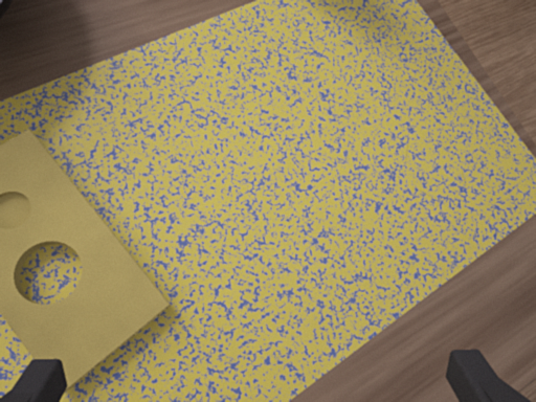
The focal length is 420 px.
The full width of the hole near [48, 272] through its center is 2.9 cm.
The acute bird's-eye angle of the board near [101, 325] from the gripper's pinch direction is 50 degrees.
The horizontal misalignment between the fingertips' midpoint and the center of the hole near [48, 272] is 8.8 cm.
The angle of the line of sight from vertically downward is 19 degrees.
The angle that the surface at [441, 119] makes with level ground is 0 degrees.
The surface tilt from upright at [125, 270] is 90 degrees.
